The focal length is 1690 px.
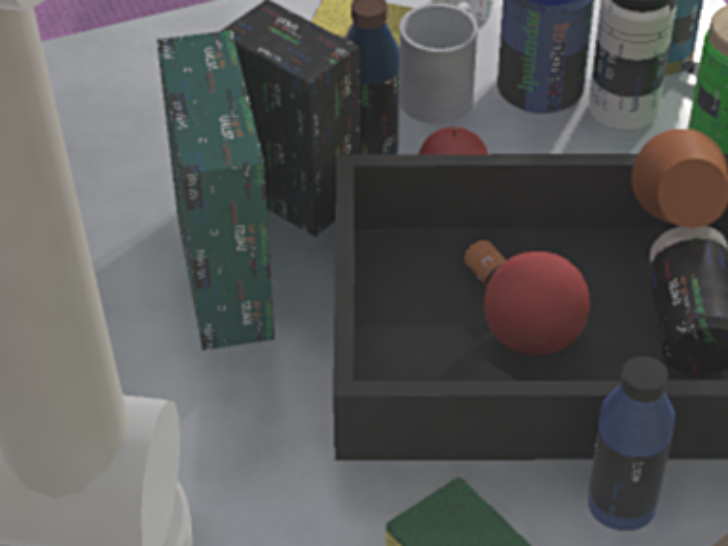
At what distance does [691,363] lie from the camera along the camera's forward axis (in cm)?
129.7

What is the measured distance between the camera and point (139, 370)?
1.32 meters

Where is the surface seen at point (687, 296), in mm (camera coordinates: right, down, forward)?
(247, 18, 1288)

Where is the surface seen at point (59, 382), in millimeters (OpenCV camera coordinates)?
(-179, 64, 996)

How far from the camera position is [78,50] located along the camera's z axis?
1.61 meters

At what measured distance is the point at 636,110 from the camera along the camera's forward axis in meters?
1.50

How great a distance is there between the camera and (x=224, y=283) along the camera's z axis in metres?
1.29

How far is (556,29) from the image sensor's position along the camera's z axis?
4.806 ft

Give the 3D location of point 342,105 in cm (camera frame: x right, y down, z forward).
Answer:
(-1.8, -13.5, 136.2)

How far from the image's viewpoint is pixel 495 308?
1291 millimetres

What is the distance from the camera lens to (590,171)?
138.5 cm

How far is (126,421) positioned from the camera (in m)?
1.10
